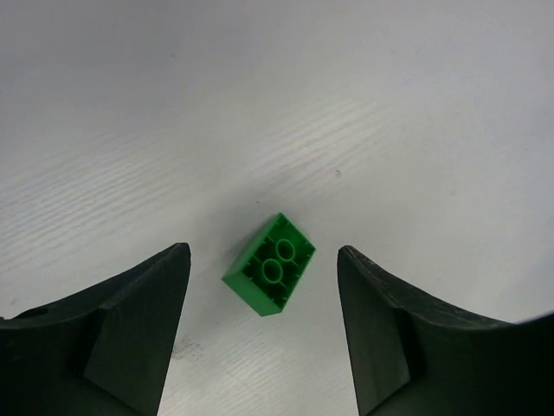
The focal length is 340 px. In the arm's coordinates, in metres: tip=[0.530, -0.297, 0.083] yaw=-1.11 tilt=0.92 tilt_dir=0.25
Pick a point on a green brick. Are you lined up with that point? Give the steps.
Green brick: pixel (269, 274)
Spot straight below the gripper: (247, 245)
Offset right in the image ≈ 0.012 m
Offset up in the image ≈ -0.015 m
Image right, in the arm's axes = (cos(yaw), sin(yaw)) = (cos(-1.11), sin(-1.11)) = (0.445, -0.896)
Image up, in the arm's axes = (-sin(yaw), cos(yaw)) = (0.896, 0.445)
Move = offset right × image right + offset up × image up = 0.012 × (0.445, -0.896) + (-0.015) × (0.896, 0.445) = (-0.008, -0.017) m
Goal = tip + move = (0.530, -0.297) + (-0.008, -0.017) = (0.522, -0.314) m
Length of the move = √((-0.008)² + (-0.017)²) = 0.019 m
Lined up (within 0.02 m)? 0.019 < 0.02, so yes
